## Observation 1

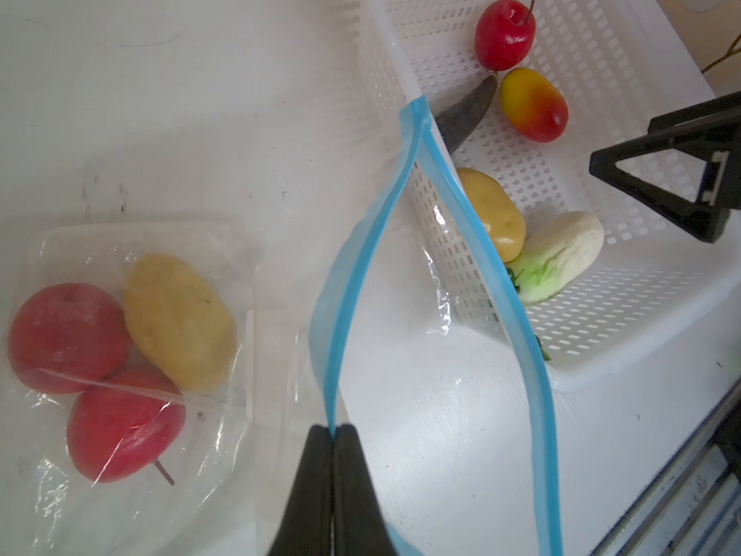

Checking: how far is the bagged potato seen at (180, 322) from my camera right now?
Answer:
0.216 m
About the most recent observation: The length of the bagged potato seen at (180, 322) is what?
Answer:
0.093 m
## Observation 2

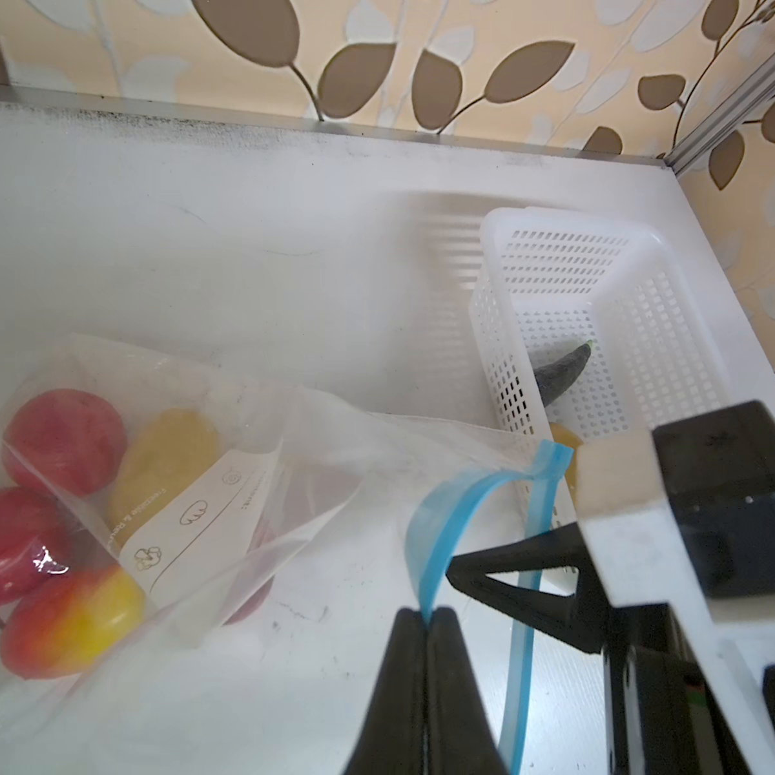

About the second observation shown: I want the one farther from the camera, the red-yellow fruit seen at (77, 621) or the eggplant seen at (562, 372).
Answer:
The eggplant
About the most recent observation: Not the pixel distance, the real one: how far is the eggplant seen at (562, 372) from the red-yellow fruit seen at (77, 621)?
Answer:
0.415 m
